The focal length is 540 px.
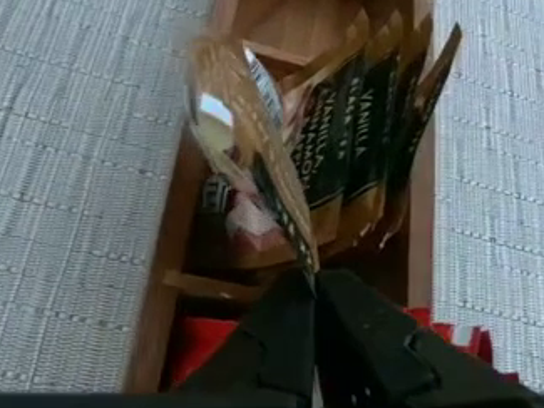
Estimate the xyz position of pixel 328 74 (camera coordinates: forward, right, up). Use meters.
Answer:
(0.149, 0.016, 0.036)

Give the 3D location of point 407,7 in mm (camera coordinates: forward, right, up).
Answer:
(197, 49, 72)

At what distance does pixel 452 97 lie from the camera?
0.25 meters

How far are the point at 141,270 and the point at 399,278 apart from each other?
8.6 cm

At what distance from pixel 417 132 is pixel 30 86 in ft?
0.46

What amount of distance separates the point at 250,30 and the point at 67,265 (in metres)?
0.12

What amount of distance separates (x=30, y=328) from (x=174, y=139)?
3.23 inches

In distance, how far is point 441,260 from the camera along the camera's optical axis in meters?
0.22

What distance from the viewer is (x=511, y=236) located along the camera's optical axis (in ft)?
0.76

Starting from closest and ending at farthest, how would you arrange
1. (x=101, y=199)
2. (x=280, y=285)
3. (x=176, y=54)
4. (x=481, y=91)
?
(x=280, y=285)
(x=101, y=199)
(x=176, y=54)
(x=481, y=91)

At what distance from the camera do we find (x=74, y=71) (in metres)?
0.20

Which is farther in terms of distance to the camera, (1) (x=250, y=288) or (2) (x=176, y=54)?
(2) (x=176, y=54)

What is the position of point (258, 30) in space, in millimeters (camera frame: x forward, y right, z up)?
(225, -6, 73)

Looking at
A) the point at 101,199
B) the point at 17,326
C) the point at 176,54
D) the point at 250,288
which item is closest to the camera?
the point at 250,288

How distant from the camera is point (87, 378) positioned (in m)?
0.17

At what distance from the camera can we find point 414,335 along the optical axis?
73 mm

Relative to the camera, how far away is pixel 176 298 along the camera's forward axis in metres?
0.14

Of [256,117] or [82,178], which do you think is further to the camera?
[82,178]

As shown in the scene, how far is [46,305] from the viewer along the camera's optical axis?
0.17 metres

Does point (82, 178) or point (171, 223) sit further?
point (82, 178)

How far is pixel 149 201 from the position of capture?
19.2 cm

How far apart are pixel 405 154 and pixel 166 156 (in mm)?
101

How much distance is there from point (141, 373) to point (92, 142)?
3.81 inches
